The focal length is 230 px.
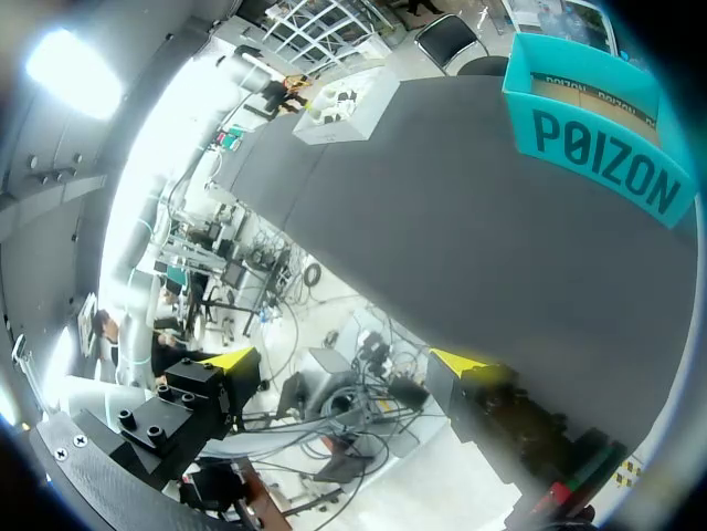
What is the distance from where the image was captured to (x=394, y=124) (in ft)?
1.928

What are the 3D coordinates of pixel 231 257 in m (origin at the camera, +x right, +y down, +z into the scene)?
(-1.271, -0.122, 2.380)

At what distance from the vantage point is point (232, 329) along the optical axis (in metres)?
2.729

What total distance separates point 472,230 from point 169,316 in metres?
5.055

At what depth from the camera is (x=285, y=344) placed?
191.1 centimetres

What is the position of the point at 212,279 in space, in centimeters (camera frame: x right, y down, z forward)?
(-232.6, 19.4, 361.4)

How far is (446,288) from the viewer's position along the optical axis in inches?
15.50

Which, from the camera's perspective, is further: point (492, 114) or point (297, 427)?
point (297, 427)

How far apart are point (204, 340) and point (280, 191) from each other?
371.6 centimetres

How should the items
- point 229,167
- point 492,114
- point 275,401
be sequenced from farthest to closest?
1. point 229,167
2. point 275,401
3. point 492,114

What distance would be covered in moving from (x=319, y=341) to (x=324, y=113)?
4.738 feet

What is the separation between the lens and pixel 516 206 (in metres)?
0.327

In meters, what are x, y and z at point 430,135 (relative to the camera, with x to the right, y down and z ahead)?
(0.213, -0.334, 0.493)

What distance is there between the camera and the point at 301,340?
1.792m

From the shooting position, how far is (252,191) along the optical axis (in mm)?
1243

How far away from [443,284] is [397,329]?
821 millimetres

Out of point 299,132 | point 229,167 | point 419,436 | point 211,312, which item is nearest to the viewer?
point 299,132

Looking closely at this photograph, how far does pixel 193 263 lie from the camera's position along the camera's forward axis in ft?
6.610

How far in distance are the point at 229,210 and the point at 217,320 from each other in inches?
77.26

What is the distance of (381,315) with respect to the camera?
1.275 meters

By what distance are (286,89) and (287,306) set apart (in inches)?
67.60

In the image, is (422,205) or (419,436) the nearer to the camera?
(422,205)
